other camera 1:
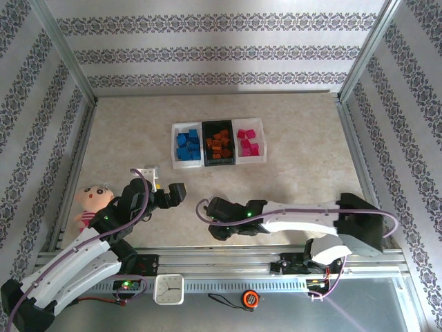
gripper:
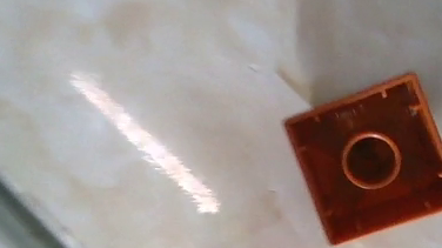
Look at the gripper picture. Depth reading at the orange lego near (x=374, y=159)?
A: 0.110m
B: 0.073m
A
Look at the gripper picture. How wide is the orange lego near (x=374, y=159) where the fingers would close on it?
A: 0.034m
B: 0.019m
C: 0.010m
A
